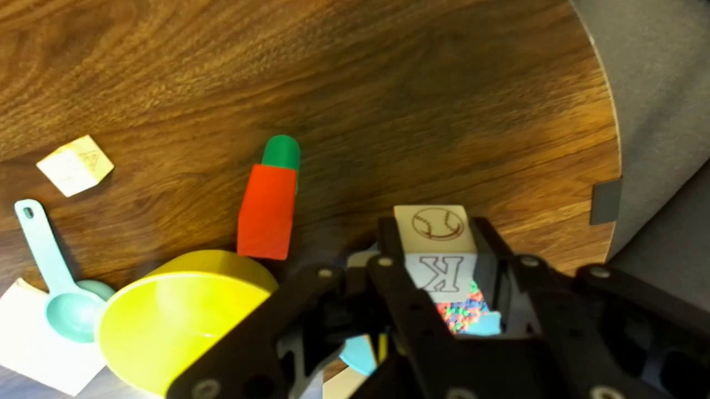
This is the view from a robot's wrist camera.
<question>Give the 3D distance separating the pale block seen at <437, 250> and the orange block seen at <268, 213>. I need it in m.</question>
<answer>approximately 0.112 m</answer>
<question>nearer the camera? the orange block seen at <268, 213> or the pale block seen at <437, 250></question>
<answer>the pale block</answer>
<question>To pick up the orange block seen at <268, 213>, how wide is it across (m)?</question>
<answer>approximately 0.030 m</answer>
